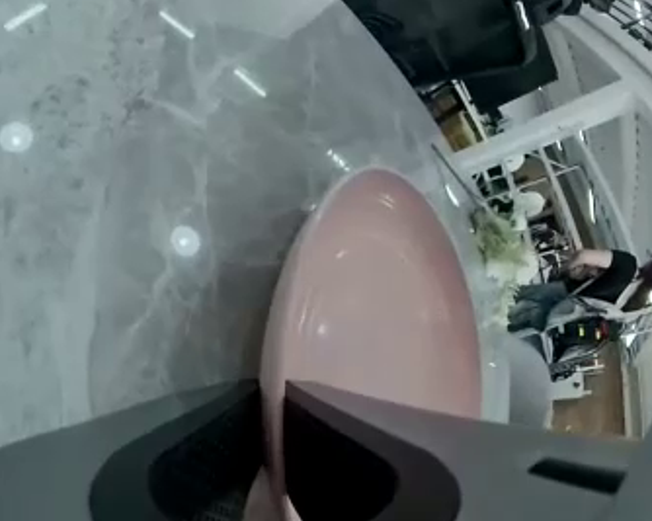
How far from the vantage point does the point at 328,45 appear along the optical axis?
269 millimetres

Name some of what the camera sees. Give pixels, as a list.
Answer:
- plate (379, 301)

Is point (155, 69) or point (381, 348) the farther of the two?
point (381, 348)

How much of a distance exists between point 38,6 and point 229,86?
0.365 ft

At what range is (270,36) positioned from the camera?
0.632 ft

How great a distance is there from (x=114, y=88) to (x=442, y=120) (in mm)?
1825

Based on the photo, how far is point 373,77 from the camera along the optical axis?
1.116 ft

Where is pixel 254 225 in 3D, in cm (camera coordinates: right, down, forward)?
(-3.5, -1.7, 14.1)

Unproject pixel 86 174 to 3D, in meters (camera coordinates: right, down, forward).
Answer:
(-0.086, -0.031, 0.083)

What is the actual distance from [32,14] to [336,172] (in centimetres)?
20.4

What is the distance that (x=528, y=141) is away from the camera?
9.051 ft

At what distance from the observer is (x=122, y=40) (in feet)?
0.323

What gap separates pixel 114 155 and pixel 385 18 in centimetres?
74.4

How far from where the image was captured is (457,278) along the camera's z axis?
239 millimetres

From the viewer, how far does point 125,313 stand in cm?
8.7

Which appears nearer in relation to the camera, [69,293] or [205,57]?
[69,293]

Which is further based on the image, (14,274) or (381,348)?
(381,348)

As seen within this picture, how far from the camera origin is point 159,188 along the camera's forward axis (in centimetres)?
10.5
